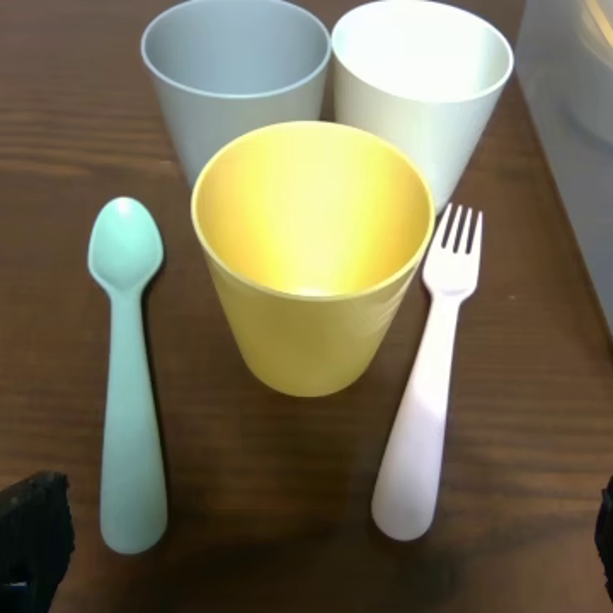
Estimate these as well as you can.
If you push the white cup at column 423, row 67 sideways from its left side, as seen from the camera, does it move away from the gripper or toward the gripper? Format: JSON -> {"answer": "away from the gripper"}
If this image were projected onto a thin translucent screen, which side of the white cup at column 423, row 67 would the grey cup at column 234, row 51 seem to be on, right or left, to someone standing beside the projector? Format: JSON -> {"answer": "left"}
